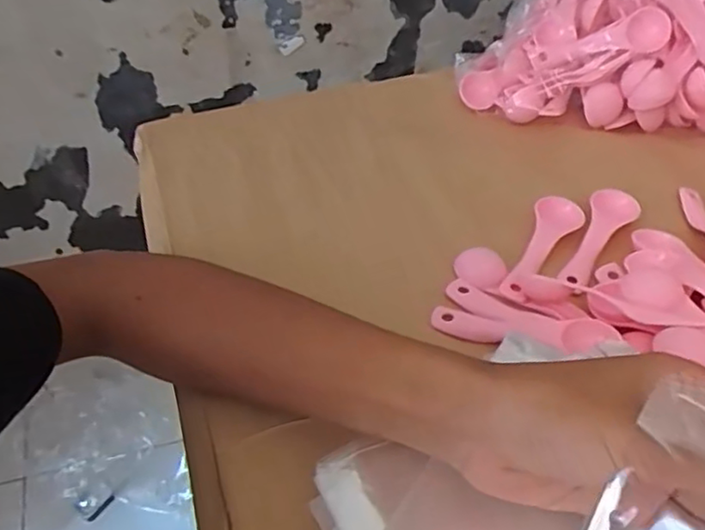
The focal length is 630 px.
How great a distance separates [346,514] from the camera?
279 millimetres

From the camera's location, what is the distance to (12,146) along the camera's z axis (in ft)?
3.630

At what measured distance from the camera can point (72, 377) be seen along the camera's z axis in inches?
51.69

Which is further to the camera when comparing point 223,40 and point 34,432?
point 34,432

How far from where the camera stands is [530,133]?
55.6 cm

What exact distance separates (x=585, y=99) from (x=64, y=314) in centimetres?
44.9

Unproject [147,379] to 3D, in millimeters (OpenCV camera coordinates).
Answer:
(-451, 252, 1379)

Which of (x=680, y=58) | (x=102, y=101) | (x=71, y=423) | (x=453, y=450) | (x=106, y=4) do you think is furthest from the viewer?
(x=71, y=423)

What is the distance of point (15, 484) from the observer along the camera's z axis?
1246mm

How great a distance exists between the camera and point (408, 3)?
109.9 cm

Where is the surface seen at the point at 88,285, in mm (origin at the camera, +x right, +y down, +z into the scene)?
(-146, 11, 347)

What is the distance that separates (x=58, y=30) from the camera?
38.82 inches

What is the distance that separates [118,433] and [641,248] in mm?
1099

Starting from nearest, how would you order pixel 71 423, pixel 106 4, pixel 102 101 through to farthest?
pixel 106 4
pixel 102 101
pixel 71 423

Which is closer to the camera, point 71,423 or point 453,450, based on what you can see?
point 453,450

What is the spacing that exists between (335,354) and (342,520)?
7.3 centimetres

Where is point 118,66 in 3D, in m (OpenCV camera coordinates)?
(-0.390, -0.330, 1.046)

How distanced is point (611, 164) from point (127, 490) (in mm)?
1058

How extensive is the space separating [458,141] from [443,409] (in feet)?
1.072

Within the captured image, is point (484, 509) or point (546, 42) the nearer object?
point (484, 509)

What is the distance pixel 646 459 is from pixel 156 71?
1.028 m

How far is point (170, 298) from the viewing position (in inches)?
13.20

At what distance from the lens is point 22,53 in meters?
1.004
